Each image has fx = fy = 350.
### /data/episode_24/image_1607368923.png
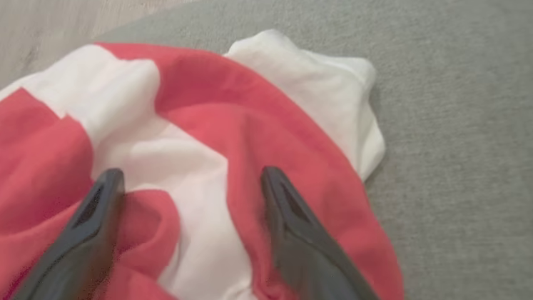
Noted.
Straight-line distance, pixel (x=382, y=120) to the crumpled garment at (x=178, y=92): 9 centimetres.
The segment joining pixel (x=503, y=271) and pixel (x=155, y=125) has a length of 12 centimetres.
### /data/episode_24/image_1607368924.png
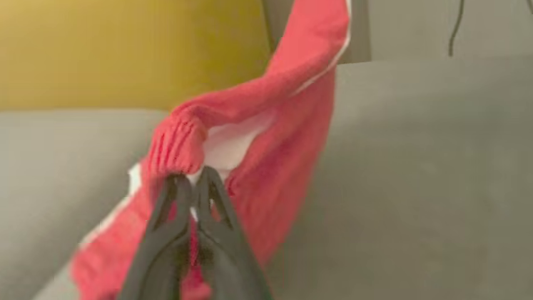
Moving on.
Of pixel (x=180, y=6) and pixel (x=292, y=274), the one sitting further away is pixel (x=180, y=6).
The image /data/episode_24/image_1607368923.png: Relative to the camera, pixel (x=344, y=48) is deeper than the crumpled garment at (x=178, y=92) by 6 centimetres.
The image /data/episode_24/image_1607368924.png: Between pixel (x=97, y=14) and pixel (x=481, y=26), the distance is 91 centimetres.
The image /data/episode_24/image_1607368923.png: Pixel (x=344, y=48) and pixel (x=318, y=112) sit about 5 centimetres from each other.
